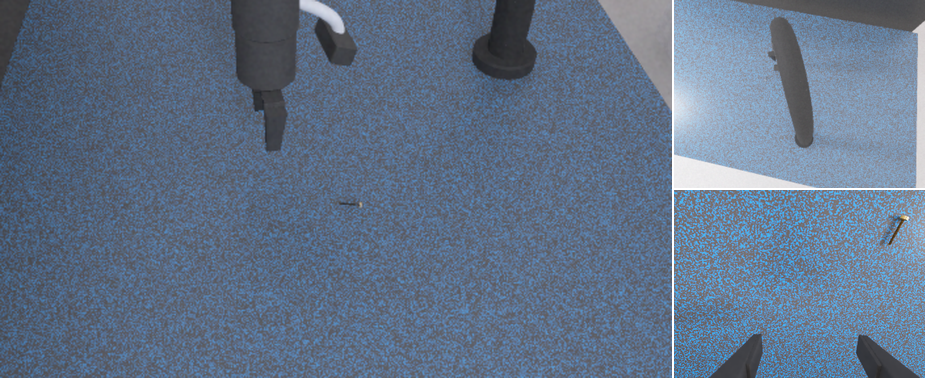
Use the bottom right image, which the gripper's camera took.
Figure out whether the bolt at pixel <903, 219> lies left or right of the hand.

right

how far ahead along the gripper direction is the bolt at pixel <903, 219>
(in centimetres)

5.6

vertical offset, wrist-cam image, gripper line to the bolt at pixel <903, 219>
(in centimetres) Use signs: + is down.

-9.0

